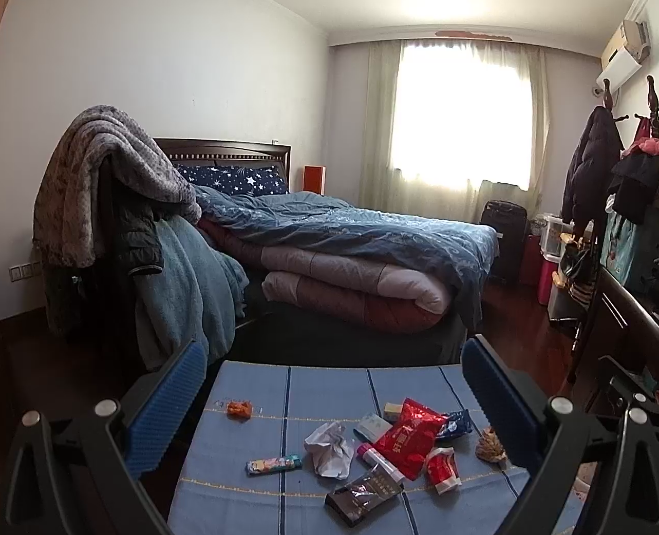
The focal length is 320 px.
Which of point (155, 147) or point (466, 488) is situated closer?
point (466, 488)

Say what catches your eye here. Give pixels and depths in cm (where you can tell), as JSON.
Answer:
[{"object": "dark wrapper", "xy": [363, 494], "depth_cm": 33.0}, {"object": "candy stick", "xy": [274, 464], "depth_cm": 38.7}, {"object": "orange wrapper", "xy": [239, 409], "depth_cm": 47.8}, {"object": "red snack bag", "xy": [410, 435], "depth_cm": 40.9}, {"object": "crumpled white tissue", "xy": [330, 448], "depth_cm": 40.1}, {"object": "blue cloth", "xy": [258, 520]}]

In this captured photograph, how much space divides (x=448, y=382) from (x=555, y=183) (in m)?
2.896

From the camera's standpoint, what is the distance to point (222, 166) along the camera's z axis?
7.834ft

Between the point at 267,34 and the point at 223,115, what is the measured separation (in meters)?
1.032

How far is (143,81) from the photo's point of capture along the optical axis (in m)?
1.619

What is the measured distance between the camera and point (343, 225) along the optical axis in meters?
0.921

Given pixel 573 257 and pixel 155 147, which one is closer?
pixel 155 147

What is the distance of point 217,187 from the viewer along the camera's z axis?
2.080 m

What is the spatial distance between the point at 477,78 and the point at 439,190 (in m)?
1.302

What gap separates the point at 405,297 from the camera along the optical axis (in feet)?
2.490

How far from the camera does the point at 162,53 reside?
164.8 centimetres

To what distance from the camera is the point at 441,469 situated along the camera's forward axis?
0.353 meters

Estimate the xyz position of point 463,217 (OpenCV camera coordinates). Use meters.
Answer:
(1.378, -0.501, 3.023)

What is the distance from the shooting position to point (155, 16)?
145.2 cm

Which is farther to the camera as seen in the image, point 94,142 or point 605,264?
point 605,264

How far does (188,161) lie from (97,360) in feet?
5.294

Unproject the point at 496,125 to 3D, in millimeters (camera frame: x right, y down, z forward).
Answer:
(1682, -1417, 2616)
